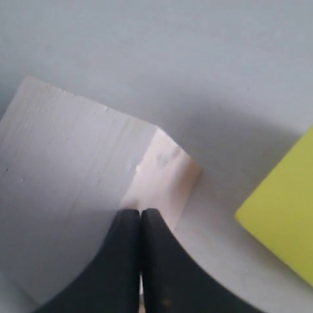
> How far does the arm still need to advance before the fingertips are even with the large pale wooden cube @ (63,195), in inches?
0.5 in along the approach axis.
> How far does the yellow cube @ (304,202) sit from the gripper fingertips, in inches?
About 2.3 in straight-line.
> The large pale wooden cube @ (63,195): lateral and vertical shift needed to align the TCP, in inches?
Move the gripper 1.2 in to the left and 0.3 in up.
